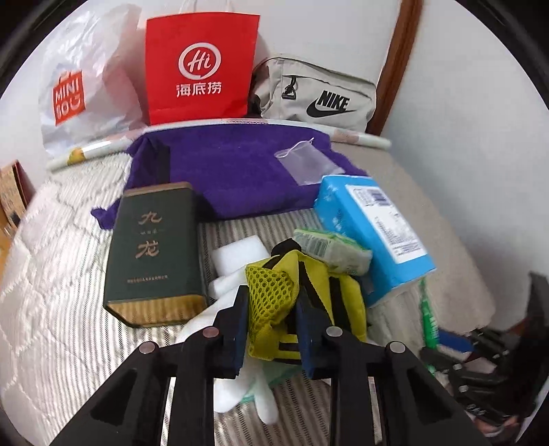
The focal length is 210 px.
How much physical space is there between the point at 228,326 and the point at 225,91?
0.457 meters

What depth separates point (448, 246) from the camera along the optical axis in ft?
1.028

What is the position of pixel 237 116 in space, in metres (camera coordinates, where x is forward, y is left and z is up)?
(0.422, 0.078, 0.281)

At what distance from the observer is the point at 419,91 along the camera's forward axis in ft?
1.402

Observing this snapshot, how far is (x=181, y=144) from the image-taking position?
1.076 feet

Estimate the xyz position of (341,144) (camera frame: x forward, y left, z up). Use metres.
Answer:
(0.471, -0.176, 0.233)

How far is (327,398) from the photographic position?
0.143 metres

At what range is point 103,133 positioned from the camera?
0.278 metres

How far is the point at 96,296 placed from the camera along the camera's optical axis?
6.23 inches

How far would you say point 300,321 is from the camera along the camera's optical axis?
0.309ft

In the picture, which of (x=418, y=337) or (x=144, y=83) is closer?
(x=418, y=337)

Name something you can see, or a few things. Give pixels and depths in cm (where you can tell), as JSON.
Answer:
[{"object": "blue tissue pack", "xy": [371, 226], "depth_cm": 20.0}, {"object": "small green tissue packet", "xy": [329, 244], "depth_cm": 16.2}, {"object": "yellow mesh pouch", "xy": [275, 292]}, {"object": "clear plastic bag", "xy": [305, 165]}, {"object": "white glove", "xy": [265, 403], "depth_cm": 12.0}, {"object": "purple towel", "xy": [223, 165], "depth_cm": 31.4}]

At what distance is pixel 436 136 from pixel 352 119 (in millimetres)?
298

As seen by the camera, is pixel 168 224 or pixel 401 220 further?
pixel 401 220

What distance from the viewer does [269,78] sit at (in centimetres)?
38.2

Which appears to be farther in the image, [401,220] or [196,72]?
[196,72]

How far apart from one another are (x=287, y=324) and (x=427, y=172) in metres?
0.685

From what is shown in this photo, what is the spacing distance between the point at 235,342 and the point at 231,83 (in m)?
0.469
